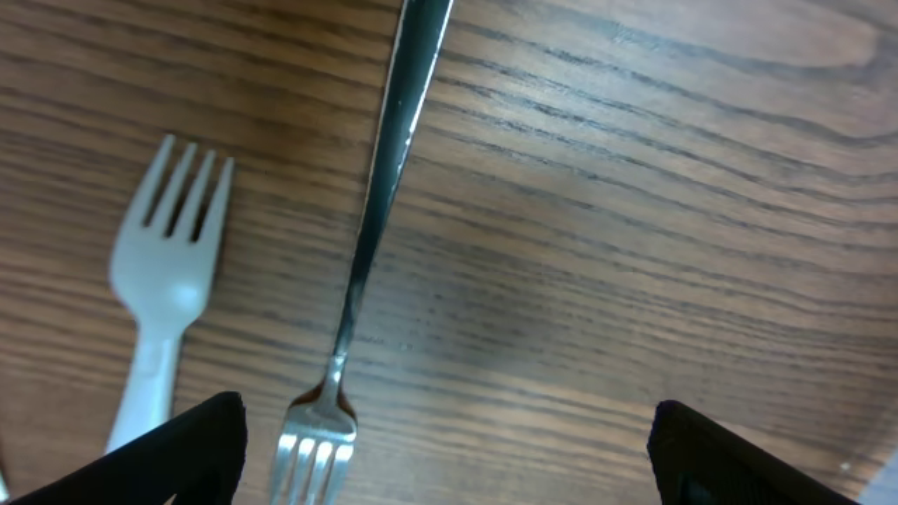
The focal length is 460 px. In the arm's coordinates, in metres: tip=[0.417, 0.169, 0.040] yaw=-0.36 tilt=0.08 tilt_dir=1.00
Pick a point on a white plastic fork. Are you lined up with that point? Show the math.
White plastic fork: at (166, 286)
Spot straight below the gripper: (445, 306)
Offset right in the image ≈ -0.077 m
Offset up in the image ≈ 0.012 m
Image right, in the arm's axes = (cos(yaw), sin(yaw)) = (cos(-0.36), sin(-0.36)) = (0.936, -0.352)
Image up, in the arm's axes = (-sin(yaw), cos(yaw)) = (0.352, 0.936)
Move = offset right × image right + offset up × image up = -0.077 × (0.936, -0.352) + 0.012 × (0.352, 0.936) = (-0.068, 0.038) m
Goal = tip + move = (0.417, 0.169) + (-0.068, 0.038) = (0.349, 0.207) m
Distance to move = √((-0.068)² + 0.038²) = 0.078 m
Lined up (within 0.02 m)? 0.078 ≥ 0.02, so no
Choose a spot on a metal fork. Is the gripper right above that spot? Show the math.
Metal fork: at (368, 253)
Spot straight below the gripper: (445, 306)
Offset right in the image ≈ -0.022 m
Offset up in the image ≈ 0.017 m
Image right, in the arm's axes = (cos(yaw), sin(yaw)) = (cos(-0.36), sin(-0.36)) = (0.936, -0.352)
Image up, in the arm's axes = (-sin(yaw), cos(yaw)) = (0.352, 0.936)
Move = offset right × image right + offset up × image up = -0.022 × (0.936, -0.352) + 0.017 × (0.352, 0.936) = (-0.015, 0.024) m
Goal = tip + move = (0.417, 0.169) + (-0.015, 0.024) = (0.402, 0.193) m
Distance to move = √((-0.015)² + 0.024²) = 0.028 m
Lined up (within 0.02 m)? 0.028 ≥ 0.02, so no
